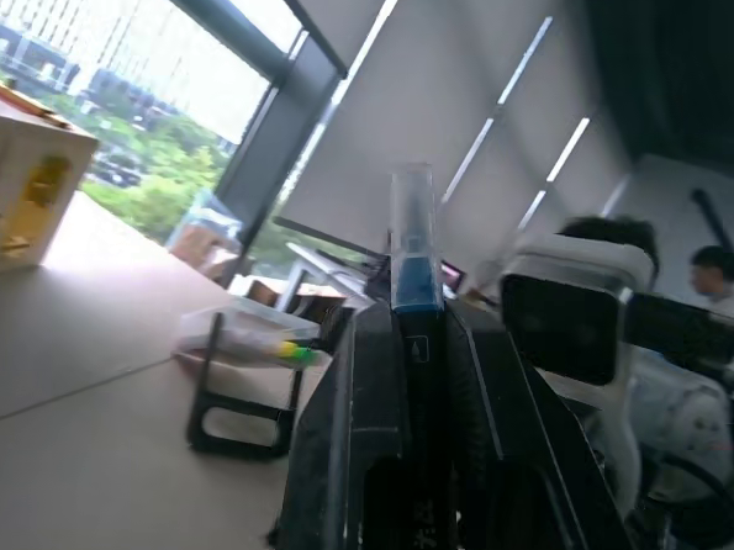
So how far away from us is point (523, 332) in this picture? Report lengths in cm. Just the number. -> 17.0
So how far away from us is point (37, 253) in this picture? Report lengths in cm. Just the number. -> 42.4
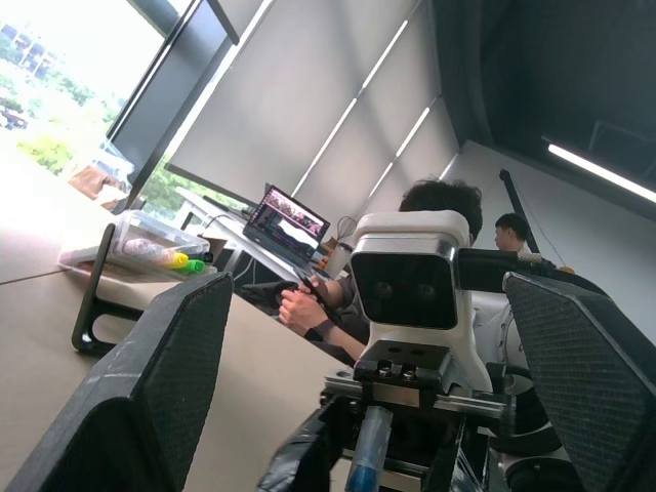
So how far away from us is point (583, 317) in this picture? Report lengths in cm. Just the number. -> 7.3
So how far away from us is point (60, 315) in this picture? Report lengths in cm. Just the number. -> 32.1
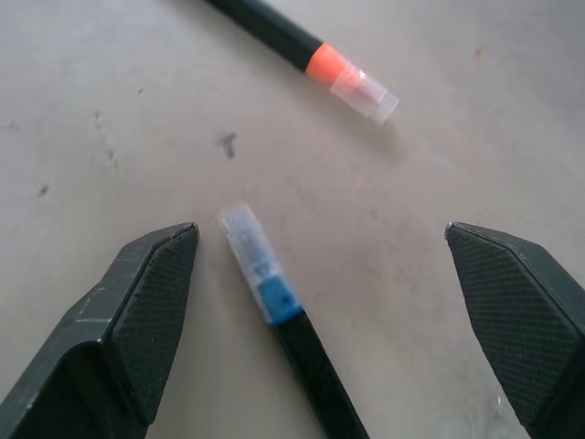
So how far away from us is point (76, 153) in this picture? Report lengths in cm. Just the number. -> 10.0
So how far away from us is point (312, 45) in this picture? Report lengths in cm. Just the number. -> 11.5
